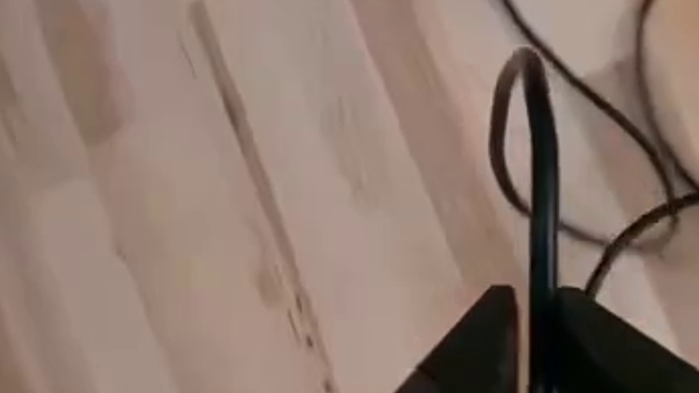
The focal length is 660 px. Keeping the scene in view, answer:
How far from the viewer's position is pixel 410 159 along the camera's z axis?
33.6 centimetres

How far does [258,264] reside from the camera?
36.6 cm

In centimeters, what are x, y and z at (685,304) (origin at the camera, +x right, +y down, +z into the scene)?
(16.0, 5.2, 28.9)

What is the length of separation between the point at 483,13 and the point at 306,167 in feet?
0.397

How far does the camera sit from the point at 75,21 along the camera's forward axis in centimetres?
40.4

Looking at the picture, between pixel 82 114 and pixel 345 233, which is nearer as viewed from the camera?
pixel 345 233

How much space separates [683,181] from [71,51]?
341mm

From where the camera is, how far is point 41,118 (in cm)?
41.3

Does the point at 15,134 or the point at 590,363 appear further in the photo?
the point at 15,134

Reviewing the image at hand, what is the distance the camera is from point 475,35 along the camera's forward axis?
1.060ft

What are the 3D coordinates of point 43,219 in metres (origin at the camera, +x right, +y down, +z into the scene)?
(-0.171, 0.013, 0.413)

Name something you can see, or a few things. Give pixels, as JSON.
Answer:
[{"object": "thin cord", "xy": [537, 272]}]

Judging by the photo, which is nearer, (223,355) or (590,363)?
(590,363)

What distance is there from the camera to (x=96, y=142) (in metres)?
0.400

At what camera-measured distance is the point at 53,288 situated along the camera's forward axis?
41.2cm

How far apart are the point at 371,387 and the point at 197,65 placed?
197 millimetres

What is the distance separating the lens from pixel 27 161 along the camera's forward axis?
41.7cm

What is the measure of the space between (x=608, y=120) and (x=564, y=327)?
0.239m
